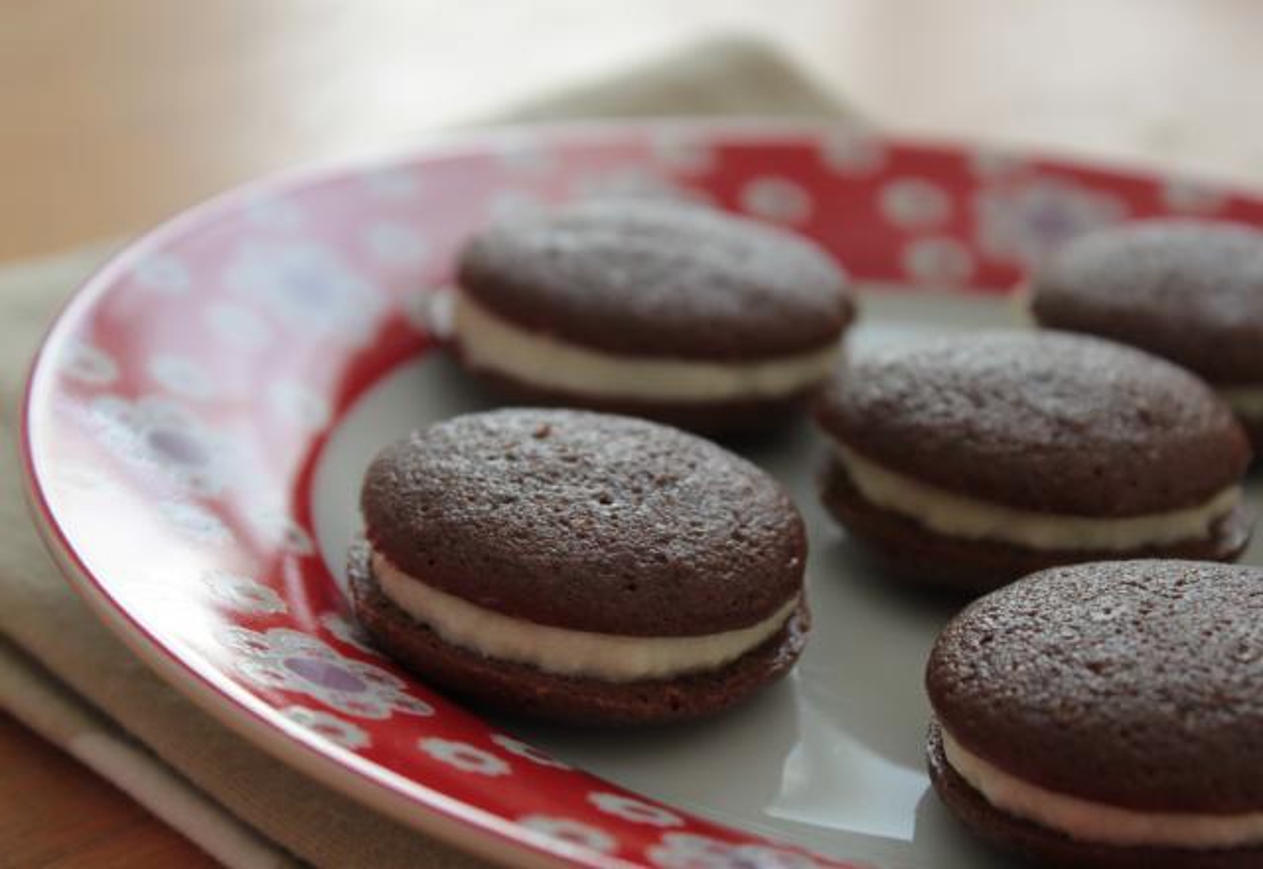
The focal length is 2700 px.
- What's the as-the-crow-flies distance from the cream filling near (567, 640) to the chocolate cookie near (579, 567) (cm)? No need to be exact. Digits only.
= 1
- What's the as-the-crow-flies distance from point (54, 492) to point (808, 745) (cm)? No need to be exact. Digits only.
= 10
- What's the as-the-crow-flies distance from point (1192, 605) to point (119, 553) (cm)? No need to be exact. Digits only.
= 13
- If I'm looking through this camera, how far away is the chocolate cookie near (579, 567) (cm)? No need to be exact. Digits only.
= 32
